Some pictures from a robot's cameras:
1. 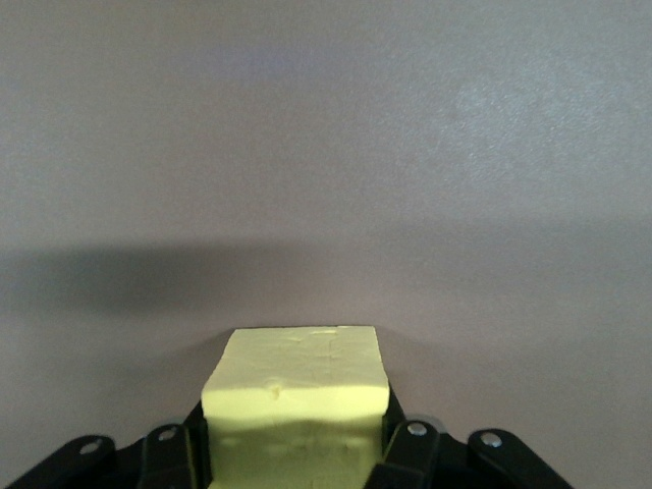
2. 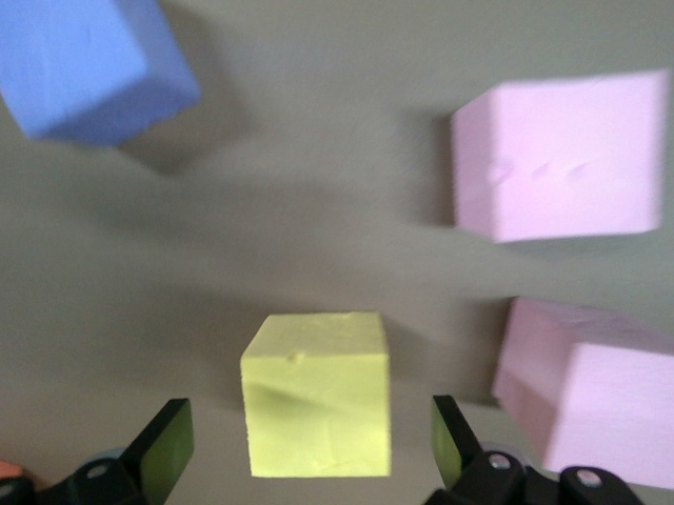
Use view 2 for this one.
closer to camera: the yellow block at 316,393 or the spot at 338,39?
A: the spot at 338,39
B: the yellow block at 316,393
B
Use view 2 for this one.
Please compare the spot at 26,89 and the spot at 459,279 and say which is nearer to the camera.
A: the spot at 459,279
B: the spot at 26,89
B
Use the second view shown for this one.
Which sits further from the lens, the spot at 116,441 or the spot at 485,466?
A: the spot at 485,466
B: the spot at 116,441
B
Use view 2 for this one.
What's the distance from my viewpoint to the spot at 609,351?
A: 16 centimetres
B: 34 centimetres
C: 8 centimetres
A
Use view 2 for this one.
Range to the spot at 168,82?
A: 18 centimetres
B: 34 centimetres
A
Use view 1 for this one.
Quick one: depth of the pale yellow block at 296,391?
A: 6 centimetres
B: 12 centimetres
B
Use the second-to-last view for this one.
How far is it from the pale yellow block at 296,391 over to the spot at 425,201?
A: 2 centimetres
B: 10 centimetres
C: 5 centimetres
B
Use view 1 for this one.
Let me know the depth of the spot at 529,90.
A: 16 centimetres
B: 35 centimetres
A
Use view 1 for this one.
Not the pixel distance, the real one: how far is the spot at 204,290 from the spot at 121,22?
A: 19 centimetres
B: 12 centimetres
B
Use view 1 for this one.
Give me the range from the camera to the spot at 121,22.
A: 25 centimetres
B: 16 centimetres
B
